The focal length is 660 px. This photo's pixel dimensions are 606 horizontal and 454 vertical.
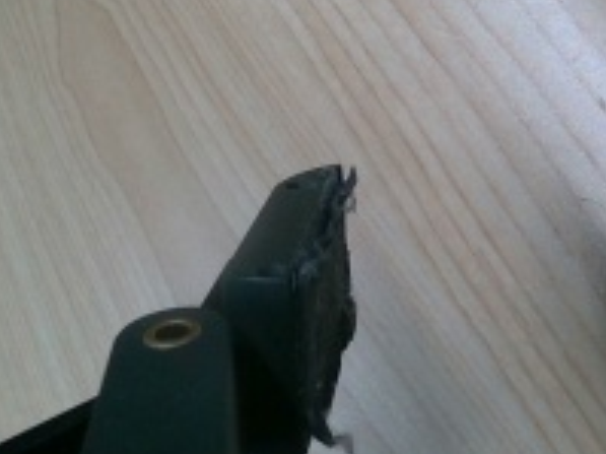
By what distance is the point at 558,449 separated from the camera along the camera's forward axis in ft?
0.392

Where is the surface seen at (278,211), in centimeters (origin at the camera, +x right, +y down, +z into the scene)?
(-0.3, -0.2, 9.0)

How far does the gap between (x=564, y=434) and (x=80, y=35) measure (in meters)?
0.172

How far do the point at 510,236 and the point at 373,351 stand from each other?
3.8 cm

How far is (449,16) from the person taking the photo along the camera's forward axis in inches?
5.83

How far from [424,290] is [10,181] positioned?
131mm

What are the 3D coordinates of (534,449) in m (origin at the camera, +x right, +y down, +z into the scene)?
(0.043, 0.042, 0.121)

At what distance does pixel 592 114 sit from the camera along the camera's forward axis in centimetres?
12.7

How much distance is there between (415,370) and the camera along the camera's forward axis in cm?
13.6

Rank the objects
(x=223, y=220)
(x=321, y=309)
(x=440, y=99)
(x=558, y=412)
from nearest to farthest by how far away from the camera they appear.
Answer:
(x=321, y=309)
(x=558, y=412)
(x=440, y=99)
(x=223, y=220)

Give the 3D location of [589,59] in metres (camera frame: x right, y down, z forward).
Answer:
(0.060, -0.035, 0.130)

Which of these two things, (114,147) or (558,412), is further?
(114,147)

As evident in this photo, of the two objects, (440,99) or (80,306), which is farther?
(80,306)

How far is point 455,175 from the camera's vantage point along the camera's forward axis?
0.140m

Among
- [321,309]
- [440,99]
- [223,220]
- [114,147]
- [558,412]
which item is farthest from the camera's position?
[114,147]

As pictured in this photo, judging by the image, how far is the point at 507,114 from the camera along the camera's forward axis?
137mm

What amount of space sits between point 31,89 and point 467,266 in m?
0.145

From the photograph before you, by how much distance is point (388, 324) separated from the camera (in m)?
0.141

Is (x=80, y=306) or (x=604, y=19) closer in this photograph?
(x=604, y=19)

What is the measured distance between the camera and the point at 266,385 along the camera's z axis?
78mm

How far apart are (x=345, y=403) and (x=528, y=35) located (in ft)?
0.291

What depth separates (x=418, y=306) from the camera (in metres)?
0.138
